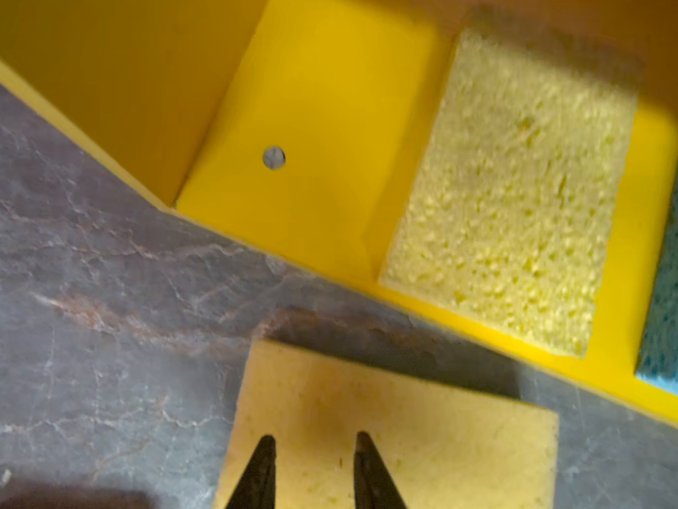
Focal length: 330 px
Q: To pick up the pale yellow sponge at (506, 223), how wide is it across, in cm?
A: approx. 7.3 centimetres
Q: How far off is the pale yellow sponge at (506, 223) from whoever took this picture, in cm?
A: approx. 12.3 centimetres
